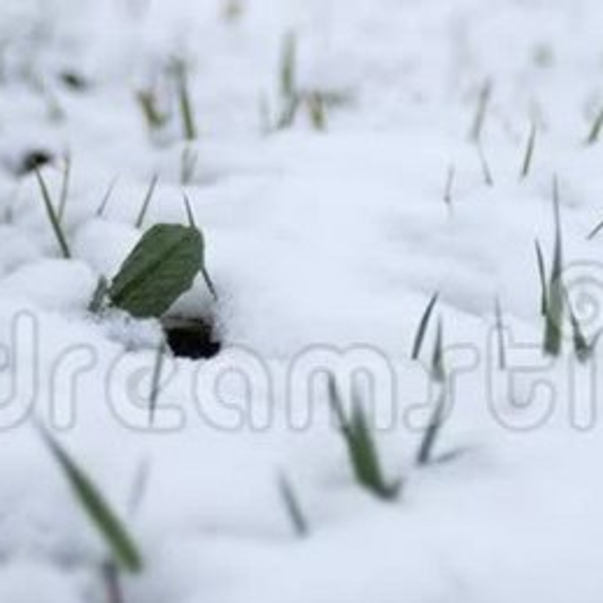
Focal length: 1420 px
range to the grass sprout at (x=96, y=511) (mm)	325
